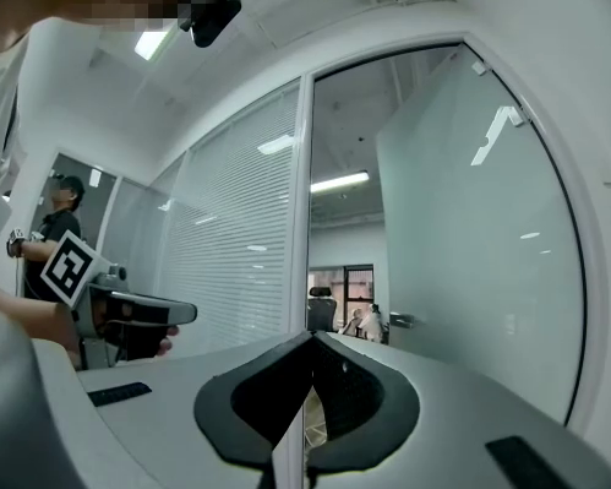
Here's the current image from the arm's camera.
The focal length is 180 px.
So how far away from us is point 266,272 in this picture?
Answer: 25.1 inches or so.
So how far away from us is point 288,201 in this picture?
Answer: 25.6 inches or so.
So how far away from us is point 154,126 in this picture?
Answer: 71.7 inches or so.
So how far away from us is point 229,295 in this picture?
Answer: 27.9 inches or so.
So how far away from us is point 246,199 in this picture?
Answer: 30.9 inches or so.
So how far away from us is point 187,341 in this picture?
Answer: 31.4 inches or so.
